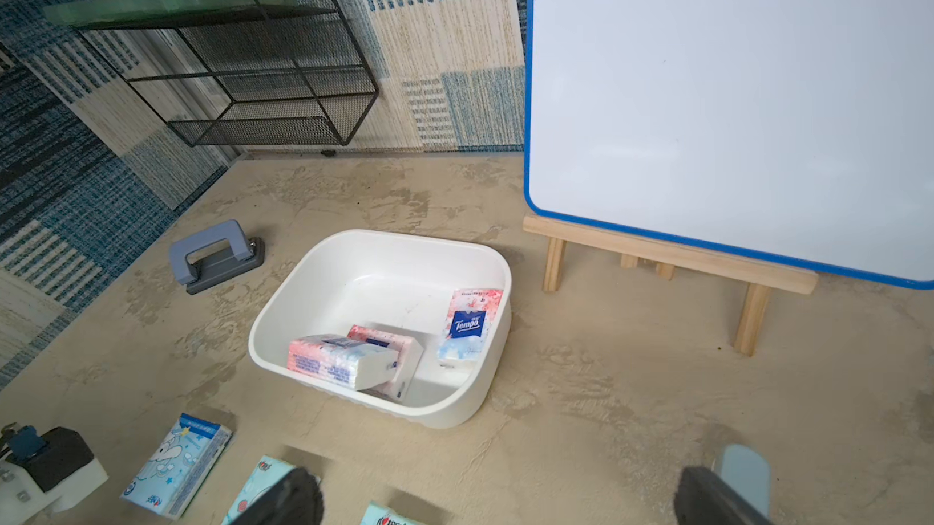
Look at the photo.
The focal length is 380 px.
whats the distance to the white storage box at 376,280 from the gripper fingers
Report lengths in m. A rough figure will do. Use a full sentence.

Measured from the fingertips, the white storage box is 0.41 m away.

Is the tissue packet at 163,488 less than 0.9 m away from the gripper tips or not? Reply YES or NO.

YES

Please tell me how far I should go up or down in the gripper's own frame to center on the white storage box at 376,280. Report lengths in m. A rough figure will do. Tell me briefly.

Move the gripper 0.13 m down.

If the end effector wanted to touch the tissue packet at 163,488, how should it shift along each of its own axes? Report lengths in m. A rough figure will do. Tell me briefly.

Go 0.29 m left, 0.22 m down and 0.16 m forward.

